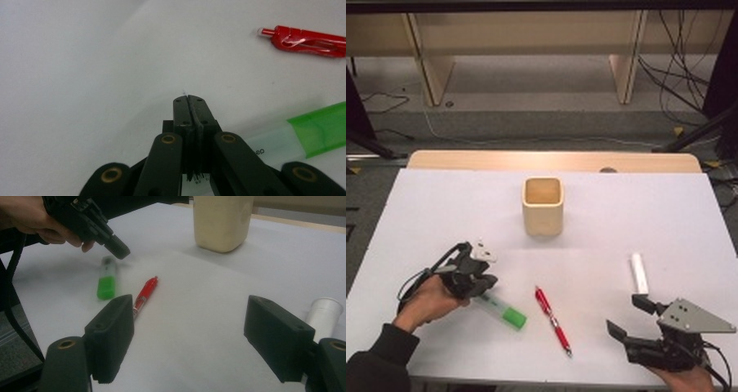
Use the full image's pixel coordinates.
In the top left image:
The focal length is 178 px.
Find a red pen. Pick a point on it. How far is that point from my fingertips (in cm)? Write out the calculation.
Where the fingertips would meet: at (188, 109), depth: about 11.4 cm
Red pen: at (306, 39), depth: about 12.4 cm
Ahead = object depth - fingertip depth = 12.4 - 11.4 = 1.0 cm
Right of the fingertips: about 8.5 cm
Down from the fingertips: about -4.9 cm
Total distance = sqrt(ahead^2 + right^2 + down^2) = sqrt(1.0^2 + 8.5^2 + (-4.9)^2) = 9.9 cm
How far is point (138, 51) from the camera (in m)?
0.139
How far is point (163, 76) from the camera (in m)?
0.133
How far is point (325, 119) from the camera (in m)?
0.105
